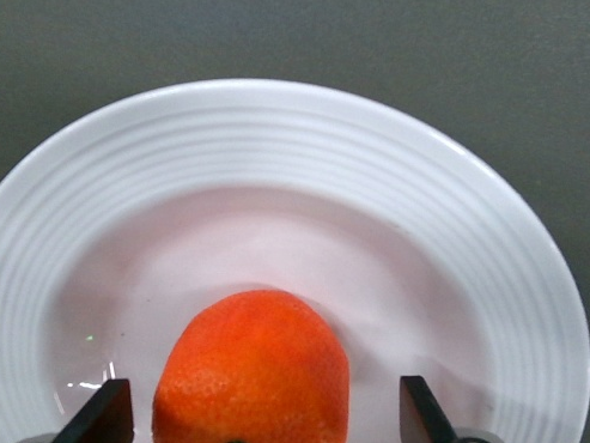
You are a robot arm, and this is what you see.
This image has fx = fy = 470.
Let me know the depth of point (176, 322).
Maybe 170 millimeters.
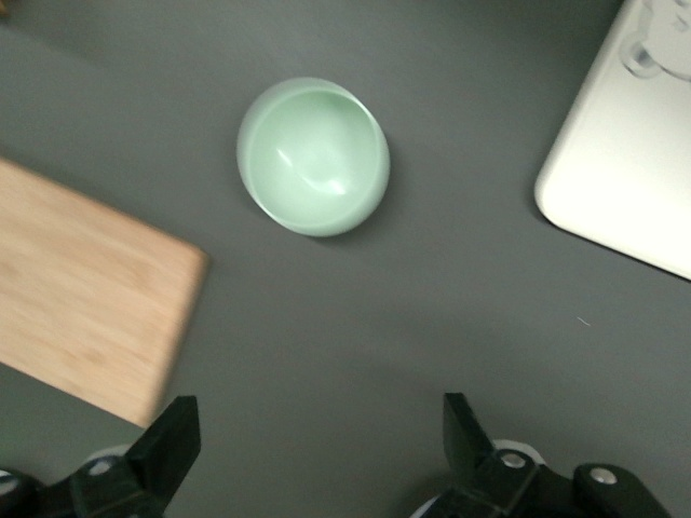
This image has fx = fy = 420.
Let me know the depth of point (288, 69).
Maybe 428 millimeters.
